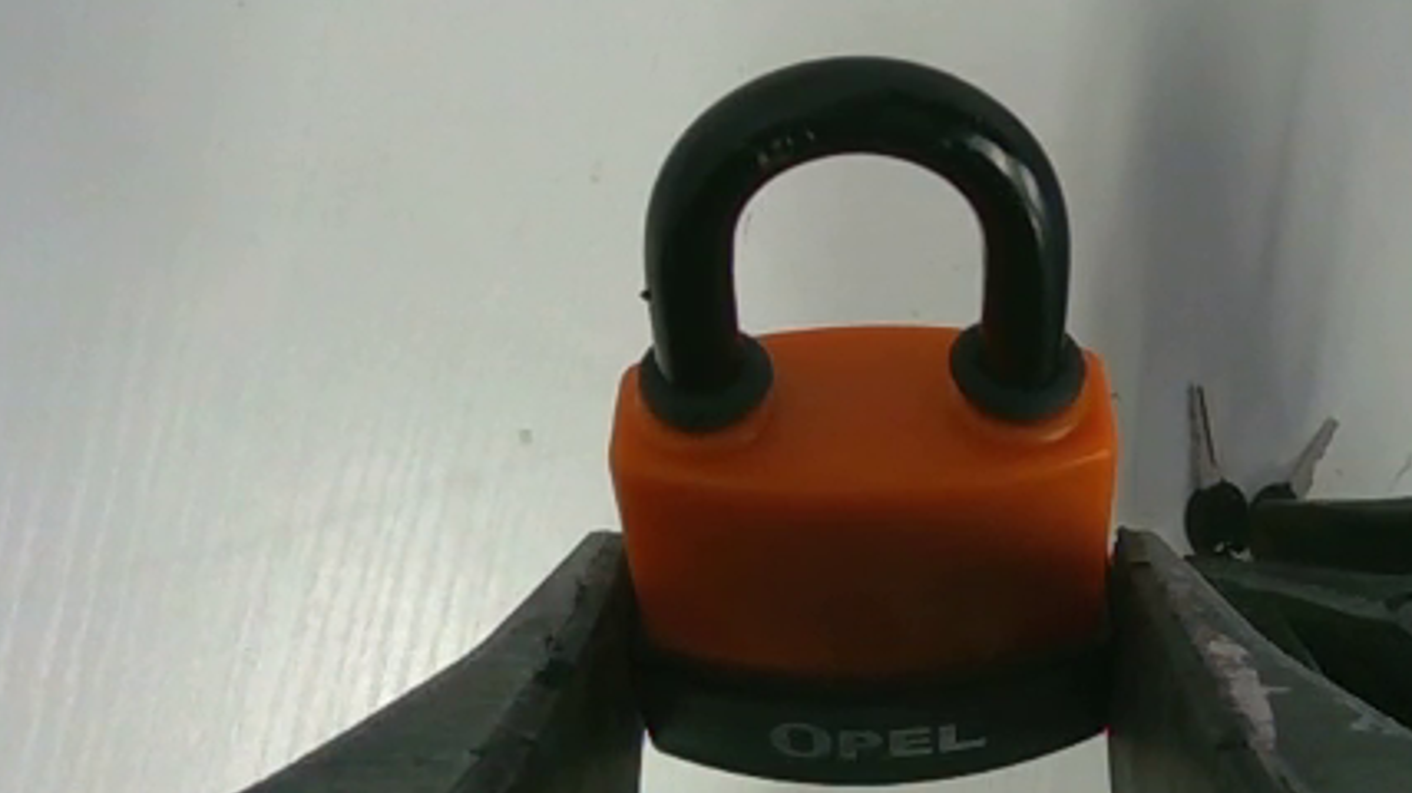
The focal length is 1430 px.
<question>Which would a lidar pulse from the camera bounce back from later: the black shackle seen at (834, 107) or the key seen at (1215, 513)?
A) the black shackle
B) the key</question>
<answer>B</answer>
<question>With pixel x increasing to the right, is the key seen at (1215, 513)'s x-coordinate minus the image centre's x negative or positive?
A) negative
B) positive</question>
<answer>B</answer>
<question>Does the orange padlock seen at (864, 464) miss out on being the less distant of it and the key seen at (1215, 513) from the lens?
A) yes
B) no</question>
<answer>B</answer>
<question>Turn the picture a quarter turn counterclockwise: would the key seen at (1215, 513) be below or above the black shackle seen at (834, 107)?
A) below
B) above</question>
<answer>B</answer>
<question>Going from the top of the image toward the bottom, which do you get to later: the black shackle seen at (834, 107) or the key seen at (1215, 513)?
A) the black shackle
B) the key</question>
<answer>B</answer>
